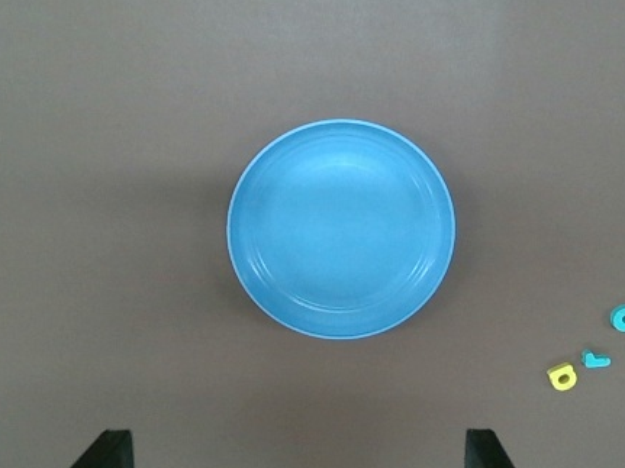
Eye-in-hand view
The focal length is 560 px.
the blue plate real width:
19.6 cm.
